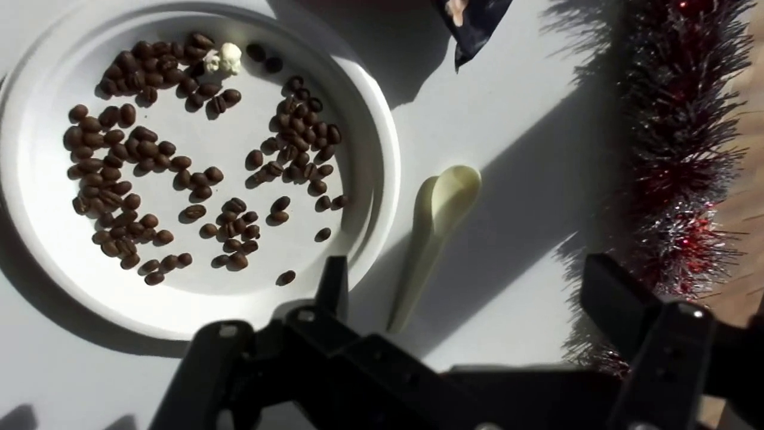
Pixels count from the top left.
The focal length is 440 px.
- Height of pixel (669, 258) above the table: 1 inch
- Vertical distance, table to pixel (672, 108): 1 inch
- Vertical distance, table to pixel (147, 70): 0 inches
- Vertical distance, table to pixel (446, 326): 0 inches
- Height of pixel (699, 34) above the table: 1 inch
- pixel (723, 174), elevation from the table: 2 inches
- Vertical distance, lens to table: 11 inches
